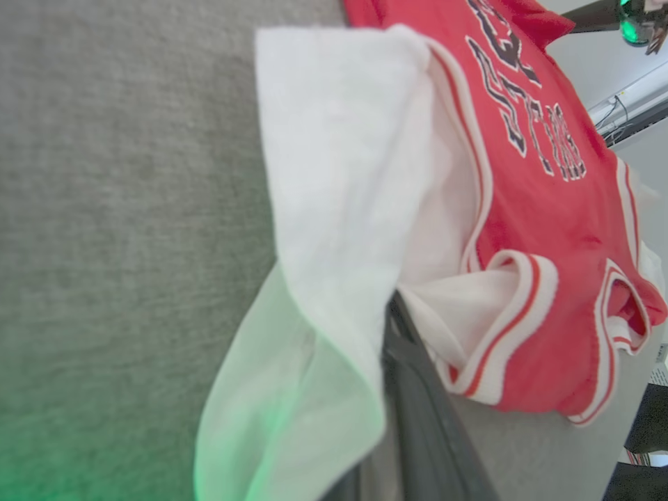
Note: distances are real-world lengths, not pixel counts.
The direct distance between the spot at <194, 348> and the spot at <148, 108> works out to 0.05 meters.
Measured from the camera, the spot at <664, 92> is 1.07 meters away.
The photo places the spot at <283, 19> at a depth of 0.10 meters.
Measured in 3D, the distance from the spot at <141, 159> to the spot at <88, 193> is 0.01 meters.
Between the spot at <141, 159> and the spot at <537, 479>, the lens is nearest to the spot at <141, 159>.
The spot at <194, 348> appears at a camera distance of 0.07 meters.
Looking through the camera, the spot at <148, 108> is about 0.07 meters away.
From the spot at <537, 479> to the spot at <664, 92> it is 1.61 meters.
